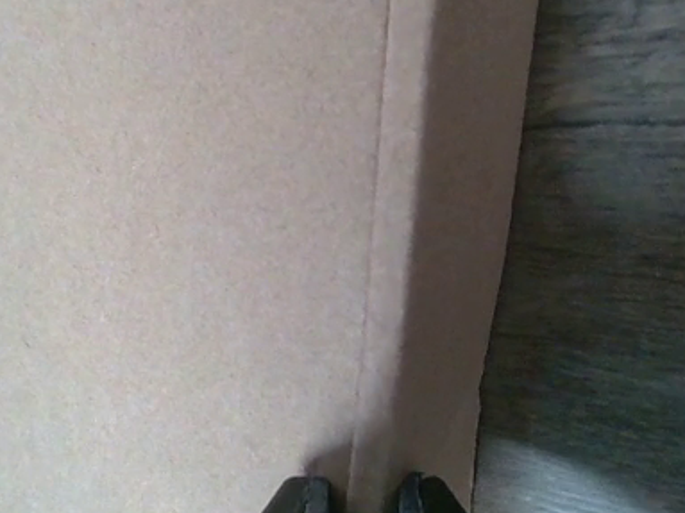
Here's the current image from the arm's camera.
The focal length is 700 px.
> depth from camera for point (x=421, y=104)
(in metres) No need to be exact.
The depth is 0.07 metres.
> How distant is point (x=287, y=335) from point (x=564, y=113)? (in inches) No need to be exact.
Straight line: 2 inches.
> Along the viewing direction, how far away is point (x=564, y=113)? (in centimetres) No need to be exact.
Around 9 centimetres.
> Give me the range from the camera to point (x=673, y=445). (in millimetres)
It's 94 millimetres away.
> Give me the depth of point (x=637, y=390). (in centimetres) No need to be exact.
It's 10 centimetres away.
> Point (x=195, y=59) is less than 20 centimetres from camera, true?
yes
